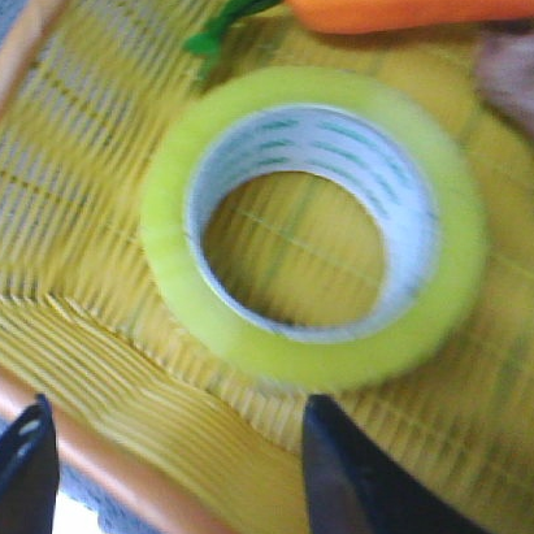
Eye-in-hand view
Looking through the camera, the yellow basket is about 0.24 meters away.
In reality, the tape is 0.11 meters wide.
